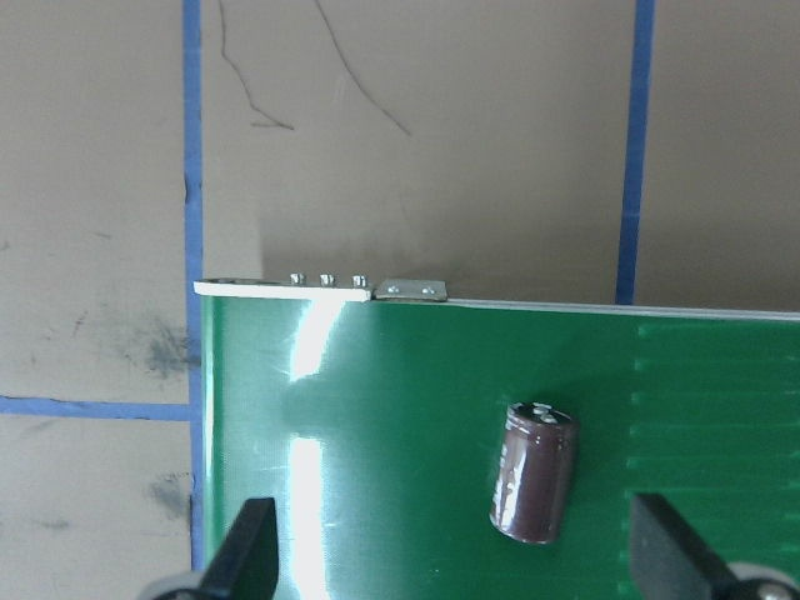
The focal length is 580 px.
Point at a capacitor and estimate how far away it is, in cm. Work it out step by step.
Location: (540, 444)
Edges: (523, 541), (546, 405)
Size in the image = sqrt((546 - 523)^2 + (541 - 405)^2) = 138 px
True size: about 6.2 cm
Distance = focal length * true size / size in the image = 580 * 6.2 / 138 = 26.1 cm
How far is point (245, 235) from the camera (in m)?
0.327
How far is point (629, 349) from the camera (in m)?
0.256
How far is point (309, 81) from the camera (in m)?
0.316
